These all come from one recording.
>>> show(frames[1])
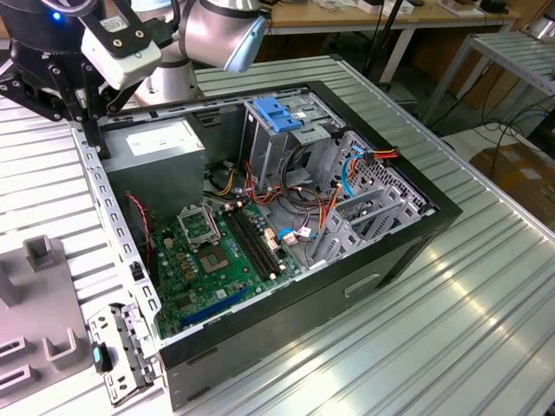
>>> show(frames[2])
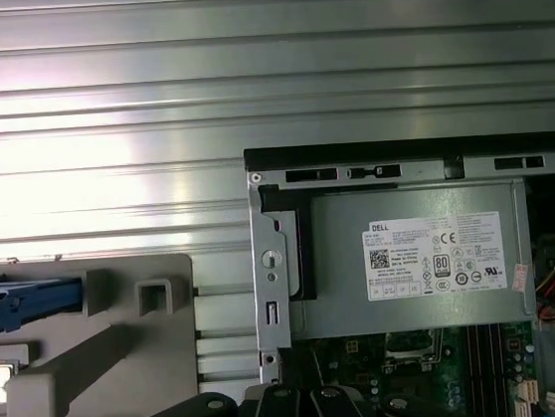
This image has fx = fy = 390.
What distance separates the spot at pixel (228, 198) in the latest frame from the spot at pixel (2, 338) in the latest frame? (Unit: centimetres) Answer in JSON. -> {"estimate_cm": 24}
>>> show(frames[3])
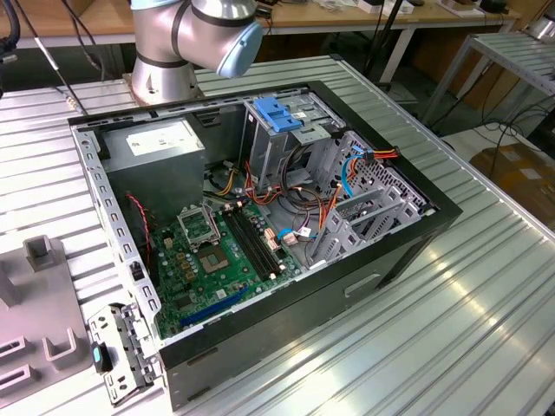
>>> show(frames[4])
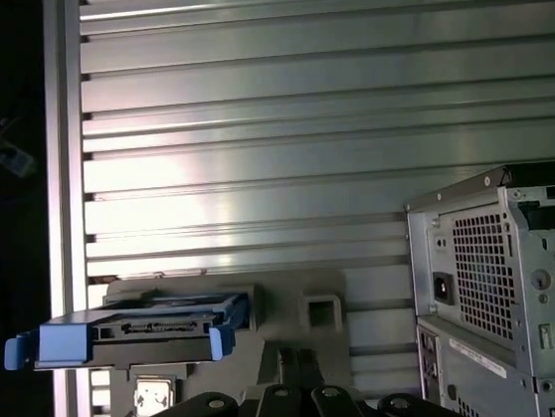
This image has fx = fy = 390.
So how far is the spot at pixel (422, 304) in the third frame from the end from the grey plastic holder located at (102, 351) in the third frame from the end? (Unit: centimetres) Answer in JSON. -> {"estimate_cm": 24}
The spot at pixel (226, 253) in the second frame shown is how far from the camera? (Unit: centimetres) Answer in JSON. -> {"estimate_cm": 37}
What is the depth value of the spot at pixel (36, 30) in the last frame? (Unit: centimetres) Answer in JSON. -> {"estimate_cm": 126}
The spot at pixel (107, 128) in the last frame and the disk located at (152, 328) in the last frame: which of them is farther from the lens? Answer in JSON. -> {"estimate": "spot at pixel (107, 128) in the last frame"}
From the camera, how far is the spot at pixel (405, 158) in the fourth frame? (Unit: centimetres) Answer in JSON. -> {"estimate_cm": 37}
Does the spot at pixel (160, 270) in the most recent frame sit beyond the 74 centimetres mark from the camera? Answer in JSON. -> {"estimate": false}
